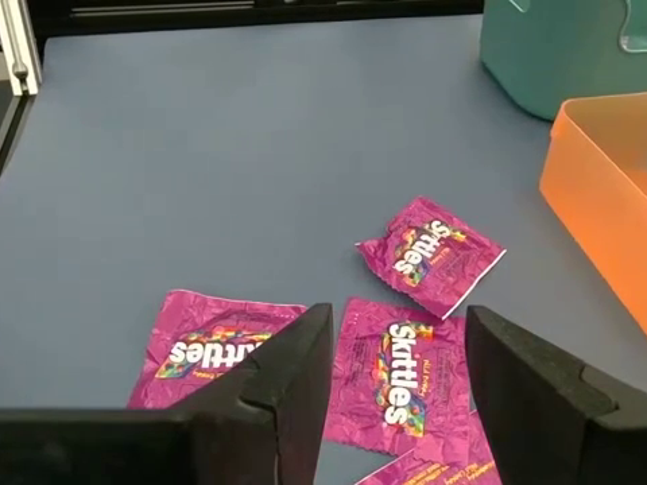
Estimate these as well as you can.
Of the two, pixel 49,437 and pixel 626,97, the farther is pixel 626,97.
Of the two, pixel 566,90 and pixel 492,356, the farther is pixel 566,90.
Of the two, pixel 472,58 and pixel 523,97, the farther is pixel 472,58.
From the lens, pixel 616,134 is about 30.4 cm away.
